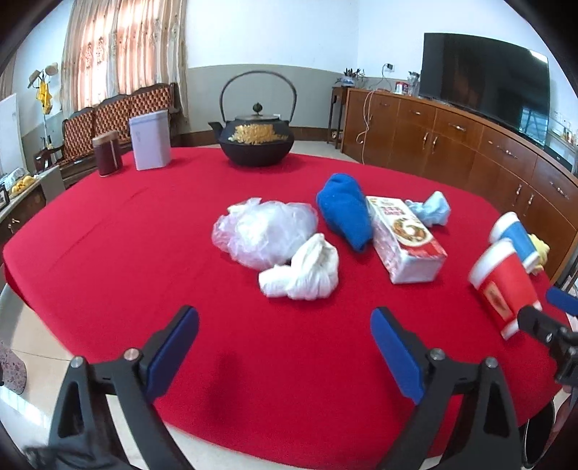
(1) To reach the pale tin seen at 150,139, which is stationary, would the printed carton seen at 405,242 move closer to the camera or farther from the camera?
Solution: farther
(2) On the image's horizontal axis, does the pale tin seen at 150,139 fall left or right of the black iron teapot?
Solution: left
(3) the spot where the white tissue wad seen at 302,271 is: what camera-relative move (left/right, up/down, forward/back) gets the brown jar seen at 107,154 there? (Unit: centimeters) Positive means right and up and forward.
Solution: +43.1, -23.7, -21.7
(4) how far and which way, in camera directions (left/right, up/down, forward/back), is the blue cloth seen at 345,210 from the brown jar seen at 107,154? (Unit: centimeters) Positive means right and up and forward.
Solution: +48.0, -18.4, -15.3
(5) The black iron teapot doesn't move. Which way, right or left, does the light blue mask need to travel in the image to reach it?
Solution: left
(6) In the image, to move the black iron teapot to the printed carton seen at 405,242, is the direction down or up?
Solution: down
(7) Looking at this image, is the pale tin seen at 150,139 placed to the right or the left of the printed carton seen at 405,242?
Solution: left
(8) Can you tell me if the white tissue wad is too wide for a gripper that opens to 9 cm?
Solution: no
